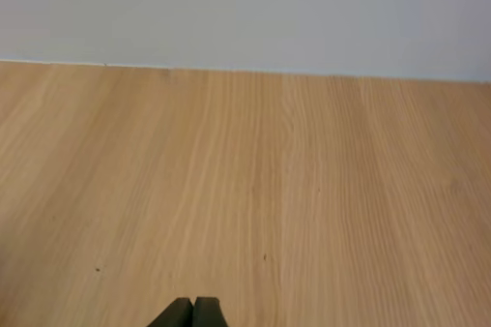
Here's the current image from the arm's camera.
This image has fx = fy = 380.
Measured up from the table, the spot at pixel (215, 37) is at 3.6 cm.
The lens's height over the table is 21.7 cm.
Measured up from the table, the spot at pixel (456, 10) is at 7.2 cm.
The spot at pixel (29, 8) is 5.9 cm above the table.
